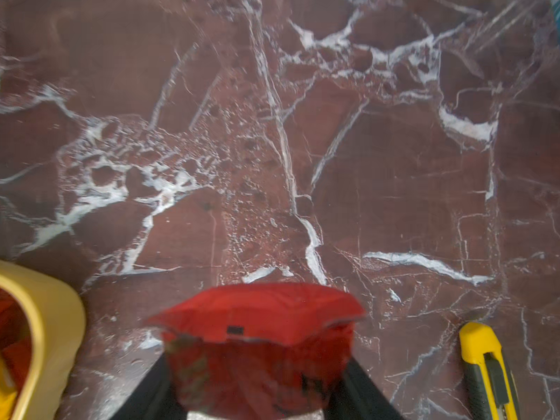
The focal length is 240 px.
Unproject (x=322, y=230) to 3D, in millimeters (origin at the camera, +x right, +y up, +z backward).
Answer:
(42, -19, -246)

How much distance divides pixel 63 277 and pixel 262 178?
0.21m

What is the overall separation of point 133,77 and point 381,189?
289 millimetres

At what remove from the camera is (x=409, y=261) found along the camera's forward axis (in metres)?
0.25

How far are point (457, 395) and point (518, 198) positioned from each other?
0.20 meters

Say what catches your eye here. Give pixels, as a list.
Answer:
- single red tea bag [259, 316]

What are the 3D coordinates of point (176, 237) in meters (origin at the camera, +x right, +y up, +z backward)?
(-0.103, -0.025, -0.223)

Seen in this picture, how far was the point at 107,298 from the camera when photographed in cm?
20.6

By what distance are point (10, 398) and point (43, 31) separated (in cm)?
32.6

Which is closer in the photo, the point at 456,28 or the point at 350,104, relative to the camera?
the point at 350,104

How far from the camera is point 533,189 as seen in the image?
0.29 metres

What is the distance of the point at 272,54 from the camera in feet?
0.87

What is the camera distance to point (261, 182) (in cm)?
24.3

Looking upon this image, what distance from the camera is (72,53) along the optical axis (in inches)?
9.14

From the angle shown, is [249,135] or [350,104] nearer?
[249,135]

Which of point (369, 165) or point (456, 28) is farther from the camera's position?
point (456, 28)

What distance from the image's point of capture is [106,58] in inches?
9.32

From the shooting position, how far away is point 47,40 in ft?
0.75
